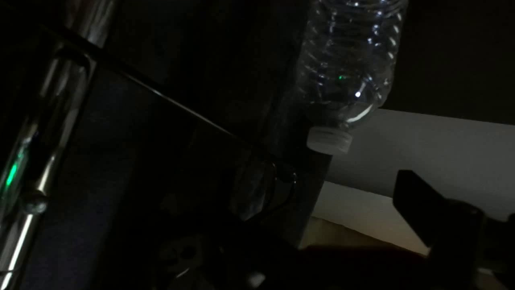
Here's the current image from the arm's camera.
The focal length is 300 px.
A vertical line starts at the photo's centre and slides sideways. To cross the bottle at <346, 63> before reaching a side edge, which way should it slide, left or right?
right
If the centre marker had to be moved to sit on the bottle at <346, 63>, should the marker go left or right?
right
